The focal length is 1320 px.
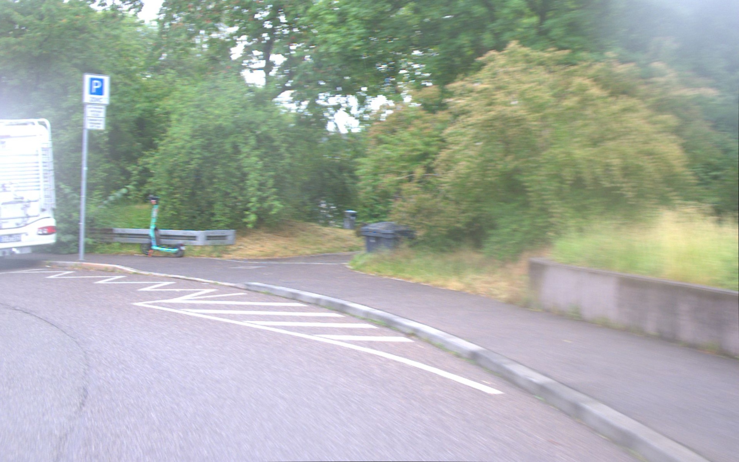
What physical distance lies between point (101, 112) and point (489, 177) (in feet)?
35.2

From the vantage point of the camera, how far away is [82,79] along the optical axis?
31757mm

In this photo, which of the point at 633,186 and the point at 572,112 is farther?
the point at 572,112

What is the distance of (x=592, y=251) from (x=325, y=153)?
69.6 ft

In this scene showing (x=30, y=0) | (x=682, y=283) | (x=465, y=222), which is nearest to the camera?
(x=682, y=283)

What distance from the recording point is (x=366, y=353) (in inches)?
501

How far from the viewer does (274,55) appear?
1327 inches

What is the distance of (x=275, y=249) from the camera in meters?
27.6

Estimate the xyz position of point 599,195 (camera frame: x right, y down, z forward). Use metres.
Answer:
(3.23, -0.42, 18.29)

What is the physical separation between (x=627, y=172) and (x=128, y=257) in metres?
12.8

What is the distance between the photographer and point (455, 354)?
12.3m

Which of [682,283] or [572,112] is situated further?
[572,112]

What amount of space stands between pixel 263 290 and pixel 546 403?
35.5 feet

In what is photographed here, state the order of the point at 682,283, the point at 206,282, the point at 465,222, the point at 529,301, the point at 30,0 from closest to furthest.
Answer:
the point at 682,283, the point at 529,301, the point at 465,222, the point at 206,282, the point at 30,0

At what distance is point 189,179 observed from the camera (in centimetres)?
2799

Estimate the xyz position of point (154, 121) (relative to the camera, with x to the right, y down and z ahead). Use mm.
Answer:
(-5539, -2716, 34439)

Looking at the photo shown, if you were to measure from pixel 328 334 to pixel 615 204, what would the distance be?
5694 mm

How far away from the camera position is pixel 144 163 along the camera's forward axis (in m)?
33.6

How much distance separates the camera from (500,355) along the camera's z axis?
37.5ft

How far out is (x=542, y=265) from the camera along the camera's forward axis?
15737 mm

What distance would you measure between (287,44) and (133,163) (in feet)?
15.9

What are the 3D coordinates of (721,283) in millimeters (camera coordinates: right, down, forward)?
(3229, 513, 12006)
